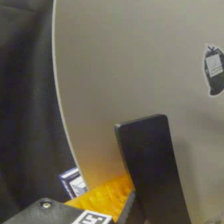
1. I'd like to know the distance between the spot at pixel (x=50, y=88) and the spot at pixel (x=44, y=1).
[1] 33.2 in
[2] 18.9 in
[2] 18.9 in
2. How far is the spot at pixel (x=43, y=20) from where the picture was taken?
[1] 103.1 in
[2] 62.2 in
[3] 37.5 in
[3] 37.5 in
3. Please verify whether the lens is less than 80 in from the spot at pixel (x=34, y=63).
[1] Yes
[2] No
[1] Yes
